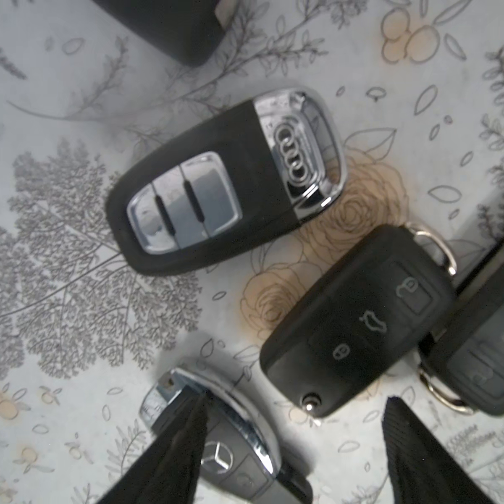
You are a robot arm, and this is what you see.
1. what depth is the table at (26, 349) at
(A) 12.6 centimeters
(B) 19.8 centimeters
(A) 12.6 centimeters
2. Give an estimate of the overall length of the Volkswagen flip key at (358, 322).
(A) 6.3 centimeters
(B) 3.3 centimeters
(A) 6.3 centimeters
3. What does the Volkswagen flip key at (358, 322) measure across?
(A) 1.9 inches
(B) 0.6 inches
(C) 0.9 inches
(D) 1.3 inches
(D) 1.3 inches
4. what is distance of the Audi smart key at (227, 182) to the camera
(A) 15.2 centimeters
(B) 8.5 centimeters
(B) 8.5 centimeters
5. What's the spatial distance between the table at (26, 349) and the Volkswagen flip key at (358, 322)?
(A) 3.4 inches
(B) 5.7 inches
(B) 5.7 inches
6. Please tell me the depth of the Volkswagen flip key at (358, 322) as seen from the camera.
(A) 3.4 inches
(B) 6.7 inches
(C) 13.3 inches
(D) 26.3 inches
(A) 3.4 inches
